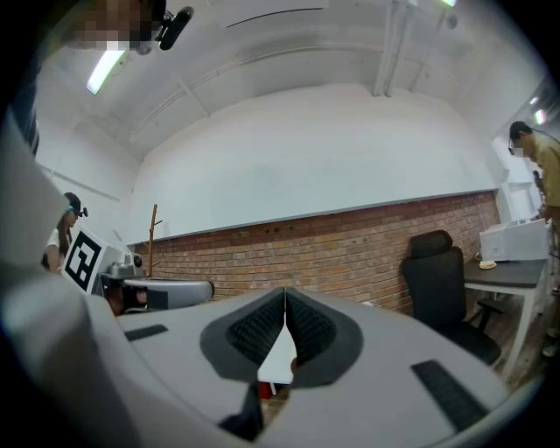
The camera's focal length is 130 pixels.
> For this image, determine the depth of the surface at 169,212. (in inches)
45.0 inches
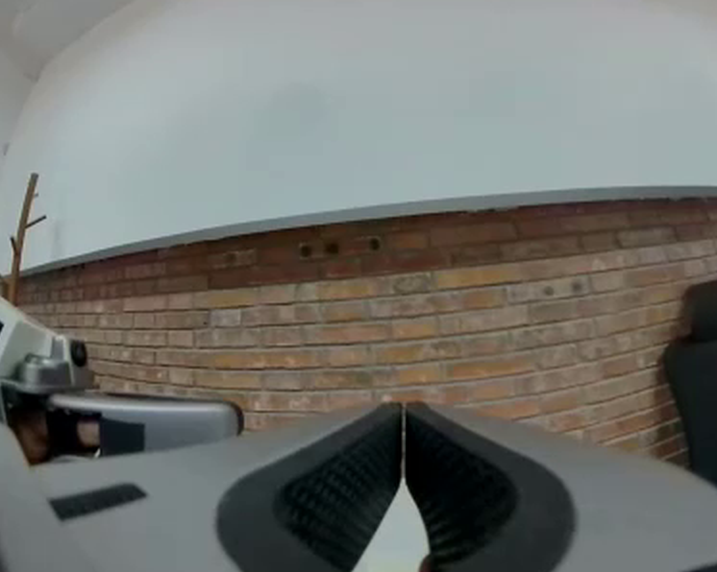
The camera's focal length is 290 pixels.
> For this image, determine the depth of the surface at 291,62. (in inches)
29.0 inches
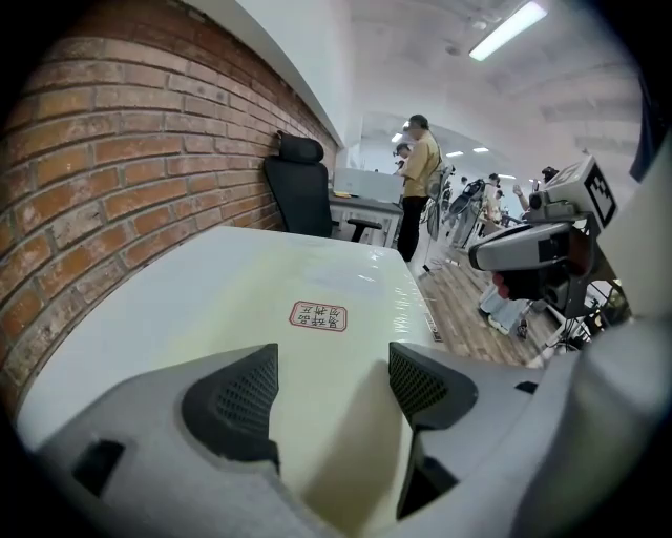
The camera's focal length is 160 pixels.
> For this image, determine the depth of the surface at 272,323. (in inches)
7.4 inches
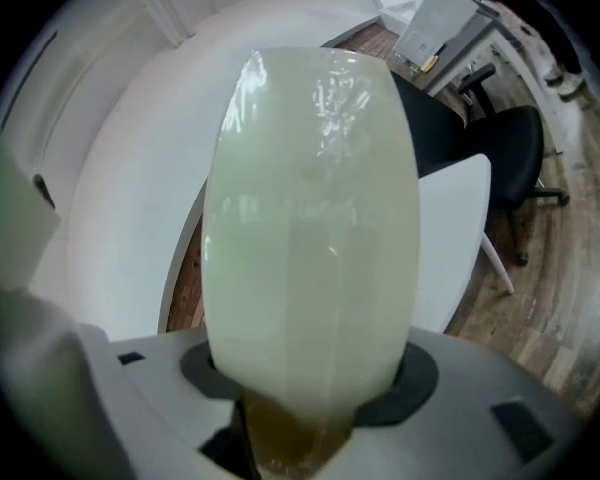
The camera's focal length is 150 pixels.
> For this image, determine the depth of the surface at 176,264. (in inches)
24.4 inches
